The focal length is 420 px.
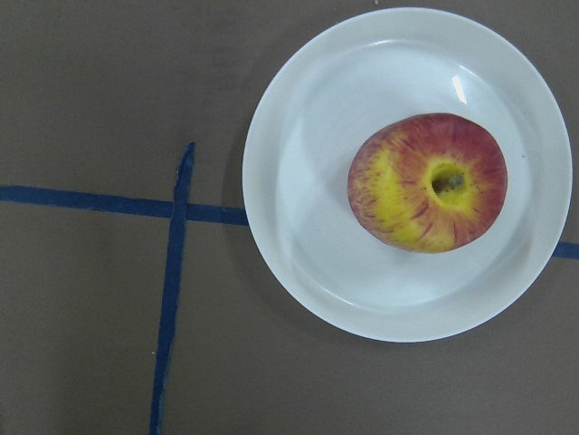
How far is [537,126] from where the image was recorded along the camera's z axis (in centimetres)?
23.9

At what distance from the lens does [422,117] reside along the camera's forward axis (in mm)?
189

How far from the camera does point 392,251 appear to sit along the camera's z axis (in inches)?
9.69

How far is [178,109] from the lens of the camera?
24.1cm

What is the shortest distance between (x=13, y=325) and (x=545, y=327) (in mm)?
318

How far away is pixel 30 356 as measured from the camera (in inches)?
9.62

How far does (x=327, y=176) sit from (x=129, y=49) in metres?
0.133

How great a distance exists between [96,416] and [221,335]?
8.8 centimetres

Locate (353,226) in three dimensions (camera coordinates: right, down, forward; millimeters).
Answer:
(37, 4, 243)

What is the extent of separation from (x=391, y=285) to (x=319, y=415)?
8.8cm

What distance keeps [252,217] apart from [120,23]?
133 mm

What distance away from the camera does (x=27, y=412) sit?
0.245 meters

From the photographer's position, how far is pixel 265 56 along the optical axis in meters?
0.242

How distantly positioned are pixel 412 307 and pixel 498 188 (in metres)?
0.089

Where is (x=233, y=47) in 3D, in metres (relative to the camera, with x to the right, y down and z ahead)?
(-0.032, -0.098, 0.241)

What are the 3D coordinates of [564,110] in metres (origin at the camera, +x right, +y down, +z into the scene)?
(0.165, -0.066, 0.251)

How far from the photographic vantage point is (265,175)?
23.2cm

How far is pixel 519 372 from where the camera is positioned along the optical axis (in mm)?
258
